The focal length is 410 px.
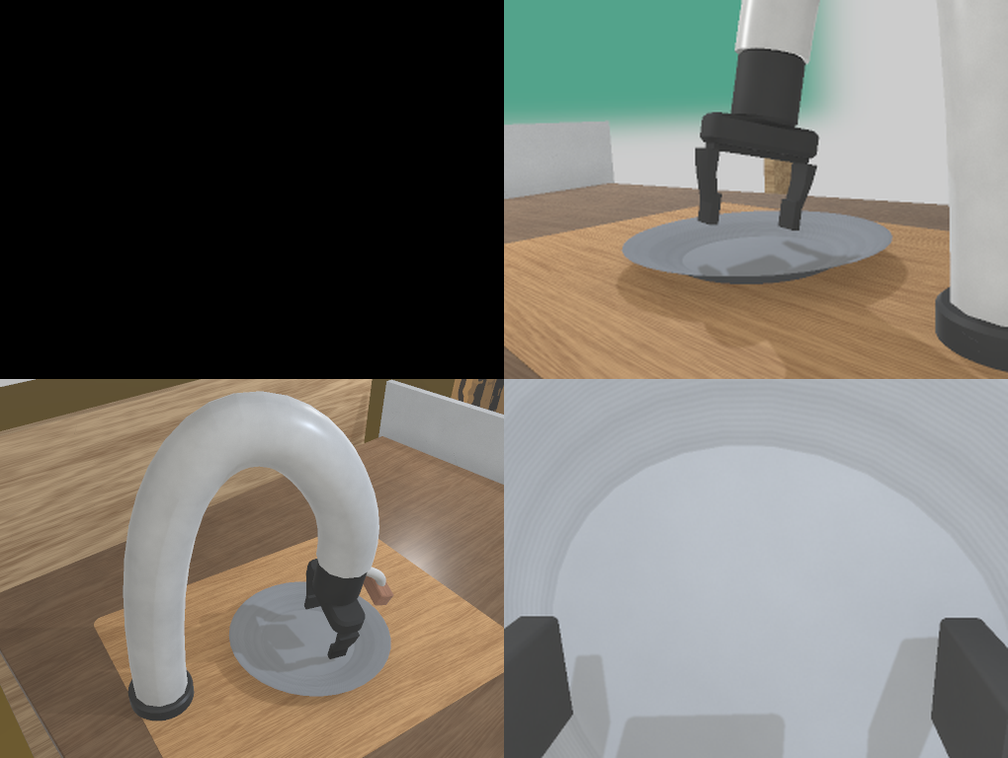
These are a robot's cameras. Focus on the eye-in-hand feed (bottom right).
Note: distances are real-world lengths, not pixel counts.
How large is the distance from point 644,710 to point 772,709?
45 mm

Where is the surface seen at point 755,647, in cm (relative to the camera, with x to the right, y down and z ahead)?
(0.0, 2.2, 12.3)

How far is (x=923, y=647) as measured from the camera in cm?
10.7

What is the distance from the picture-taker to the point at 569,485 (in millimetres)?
118

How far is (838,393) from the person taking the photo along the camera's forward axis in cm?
8.5

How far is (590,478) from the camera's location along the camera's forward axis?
116 mm

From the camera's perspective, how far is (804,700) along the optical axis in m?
0.124

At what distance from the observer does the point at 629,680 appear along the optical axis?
14.2 centimetres

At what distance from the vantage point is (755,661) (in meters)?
0.124

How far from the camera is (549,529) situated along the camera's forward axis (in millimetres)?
126

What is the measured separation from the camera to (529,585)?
13.6 cm

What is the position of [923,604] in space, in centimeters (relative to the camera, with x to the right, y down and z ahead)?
(4.3, 0.9, 10.3)

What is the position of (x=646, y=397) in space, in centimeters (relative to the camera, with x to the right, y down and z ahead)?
(-2.7, -4.3, 9.9)
